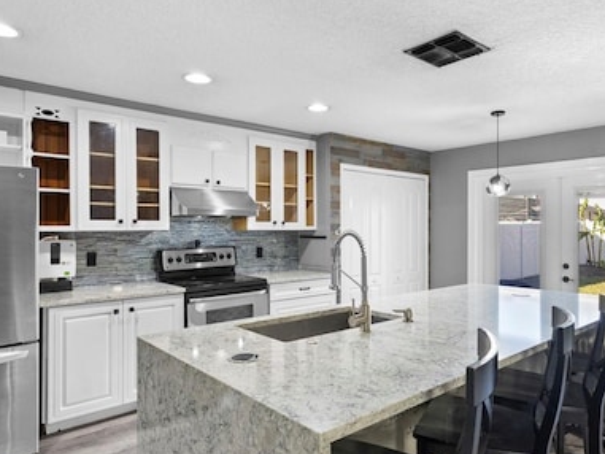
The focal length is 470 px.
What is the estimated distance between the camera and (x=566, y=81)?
312cm

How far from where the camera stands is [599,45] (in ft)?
8.20

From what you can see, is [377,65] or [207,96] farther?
[207,96]

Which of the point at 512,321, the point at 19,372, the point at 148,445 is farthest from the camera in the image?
the point at 19,372

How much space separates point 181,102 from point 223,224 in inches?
49.6

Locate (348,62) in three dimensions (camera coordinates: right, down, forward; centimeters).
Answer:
(29, -102, 289)

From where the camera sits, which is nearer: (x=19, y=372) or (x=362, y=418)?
(x=362, y=418)

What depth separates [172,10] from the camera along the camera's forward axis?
7.41 ft

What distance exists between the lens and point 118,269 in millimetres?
4058

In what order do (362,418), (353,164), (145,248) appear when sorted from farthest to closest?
(353,164), (145,248), (362,418)

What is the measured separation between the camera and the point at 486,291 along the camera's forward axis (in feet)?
10.9

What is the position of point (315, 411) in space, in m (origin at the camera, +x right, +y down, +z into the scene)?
(0.03, 0.45, 1.15)

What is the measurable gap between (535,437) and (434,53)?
6.69ft

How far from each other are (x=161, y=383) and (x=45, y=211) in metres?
2.33

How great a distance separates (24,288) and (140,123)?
1646 mm

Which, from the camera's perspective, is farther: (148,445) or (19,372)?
(19,372)

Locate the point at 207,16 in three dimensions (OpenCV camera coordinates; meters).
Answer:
(-0.46, -1.02, 2.32)

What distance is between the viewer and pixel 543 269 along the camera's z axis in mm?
4876

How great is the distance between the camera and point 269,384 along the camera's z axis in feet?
4.46

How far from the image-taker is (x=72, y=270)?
12.2 feet

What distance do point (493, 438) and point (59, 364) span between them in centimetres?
278

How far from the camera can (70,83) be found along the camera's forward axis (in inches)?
135

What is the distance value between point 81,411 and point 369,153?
12.2 feet
